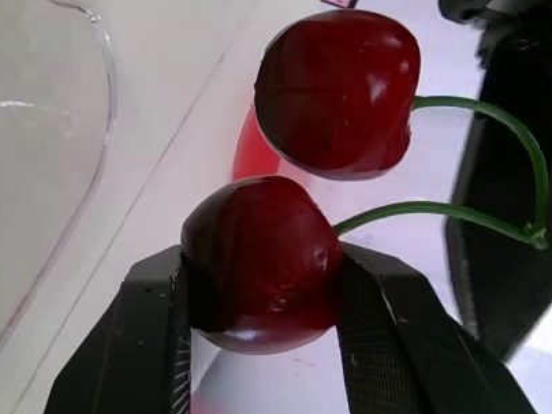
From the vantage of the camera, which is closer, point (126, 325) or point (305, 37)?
point (126, 325)

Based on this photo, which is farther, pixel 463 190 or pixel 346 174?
pixel 463 190

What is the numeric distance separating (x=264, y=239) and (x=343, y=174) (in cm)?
2.2

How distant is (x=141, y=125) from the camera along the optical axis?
334 millimetres

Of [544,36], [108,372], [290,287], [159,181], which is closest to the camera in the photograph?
[108,372]

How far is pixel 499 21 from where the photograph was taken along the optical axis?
0.12m

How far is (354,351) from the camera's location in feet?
0.28

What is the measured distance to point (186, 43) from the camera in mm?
368

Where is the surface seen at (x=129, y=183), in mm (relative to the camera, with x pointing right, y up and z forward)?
(-94, 15, 334)

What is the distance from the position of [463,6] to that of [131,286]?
0.09 m

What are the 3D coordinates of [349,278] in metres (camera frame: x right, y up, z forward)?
(0.012, -0.012, 0.091)

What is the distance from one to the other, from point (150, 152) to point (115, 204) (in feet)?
0.16

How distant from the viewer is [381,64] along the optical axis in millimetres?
92

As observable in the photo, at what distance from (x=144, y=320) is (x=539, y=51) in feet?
0.34

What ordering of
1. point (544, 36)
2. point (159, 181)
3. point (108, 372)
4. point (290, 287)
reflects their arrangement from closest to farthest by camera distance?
point (108, 372)
point (290, 287)
point (544, 36)
point (159, 181)

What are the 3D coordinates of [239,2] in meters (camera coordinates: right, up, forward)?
(-0.030, 0.167, 0.439)

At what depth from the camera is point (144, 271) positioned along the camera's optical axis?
8.6 centimetres

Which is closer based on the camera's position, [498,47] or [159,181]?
[498,47]

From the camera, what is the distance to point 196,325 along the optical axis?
3.60 inches

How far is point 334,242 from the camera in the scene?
0.09m

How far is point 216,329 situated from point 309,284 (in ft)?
0.06

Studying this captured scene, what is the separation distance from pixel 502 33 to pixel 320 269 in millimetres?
77

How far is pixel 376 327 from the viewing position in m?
0.07
